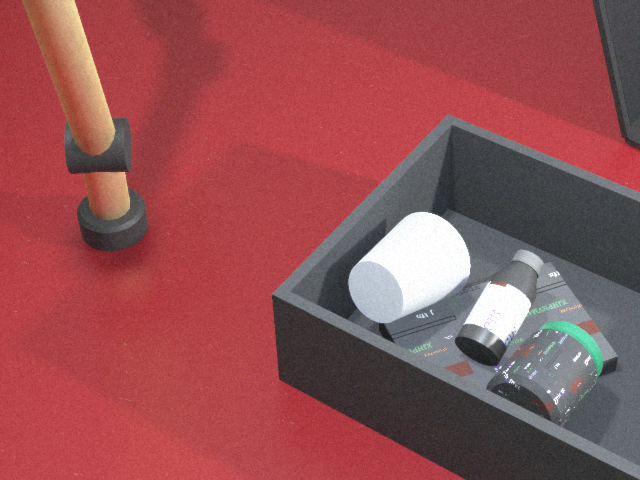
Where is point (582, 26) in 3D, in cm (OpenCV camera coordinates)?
(32.3, -26.3, 172.3)

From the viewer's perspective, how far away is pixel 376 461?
49.93 inches

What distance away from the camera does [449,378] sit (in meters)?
1.179

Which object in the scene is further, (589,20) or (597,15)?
(589,20)

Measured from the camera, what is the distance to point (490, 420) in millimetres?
1172

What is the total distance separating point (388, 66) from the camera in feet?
5.510

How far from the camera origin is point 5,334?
1393mm

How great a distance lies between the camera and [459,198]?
1.475 m

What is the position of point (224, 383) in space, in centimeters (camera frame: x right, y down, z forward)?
(-9.1, 13.7, 133.9)

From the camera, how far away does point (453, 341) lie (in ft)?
4.370

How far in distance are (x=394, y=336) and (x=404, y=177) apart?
0.156 meters

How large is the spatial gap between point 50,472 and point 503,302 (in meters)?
0.442

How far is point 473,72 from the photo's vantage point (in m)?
1.666

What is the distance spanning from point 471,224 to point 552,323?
0.782 feet

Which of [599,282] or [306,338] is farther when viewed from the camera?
[599,282]

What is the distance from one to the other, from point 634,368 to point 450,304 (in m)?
0.185

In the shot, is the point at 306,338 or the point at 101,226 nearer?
the point at 306,338
